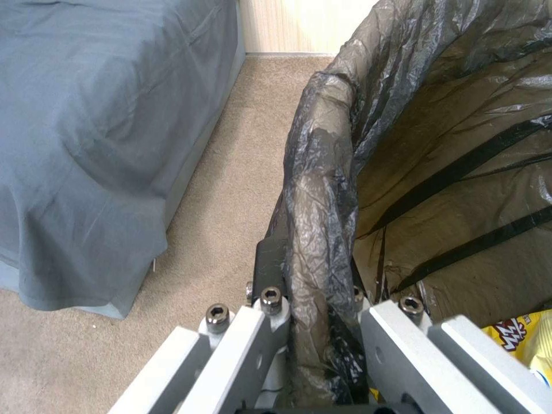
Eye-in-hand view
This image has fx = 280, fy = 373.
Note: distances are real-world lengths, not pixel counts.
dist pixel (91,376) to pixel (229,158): 47.3 cm
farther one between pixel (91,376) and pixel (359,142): pixel (91,376)
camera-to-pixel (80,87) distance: 41.0 cm
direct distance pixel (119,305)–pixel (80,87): 30.1 cm
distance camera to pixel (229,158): 76.6 cm
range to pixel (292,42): 99.4 cm
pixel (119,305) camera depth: 53.4 cm
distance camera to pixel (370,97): 15.6 cm
